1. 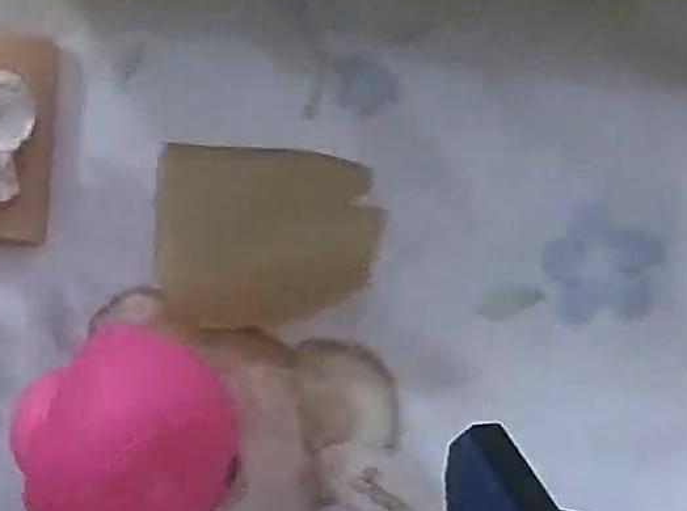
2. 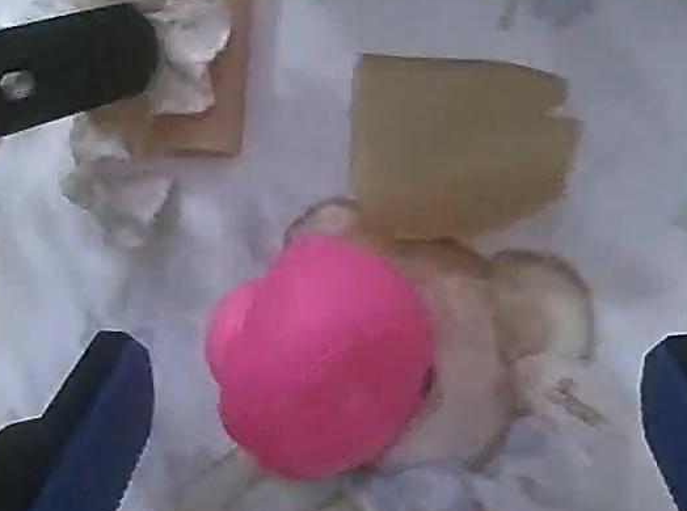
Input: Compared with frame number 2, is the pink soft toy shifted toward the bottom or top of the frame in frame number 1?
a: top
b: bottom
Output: b
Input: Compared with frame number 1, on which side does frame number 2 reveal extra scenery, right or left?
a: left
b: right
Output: a
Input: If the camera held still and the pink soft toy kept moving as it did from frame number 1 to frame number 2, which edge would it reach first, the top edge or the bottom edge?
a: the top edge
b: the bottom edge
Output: a
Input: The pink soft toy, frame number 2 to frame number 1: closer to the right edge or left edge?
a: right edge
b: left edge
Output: b
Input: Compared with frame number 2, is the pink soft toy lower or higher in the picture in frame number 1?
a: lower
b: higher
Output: a
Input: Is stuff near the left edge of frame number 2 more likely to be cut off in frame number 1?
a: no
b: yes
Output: b
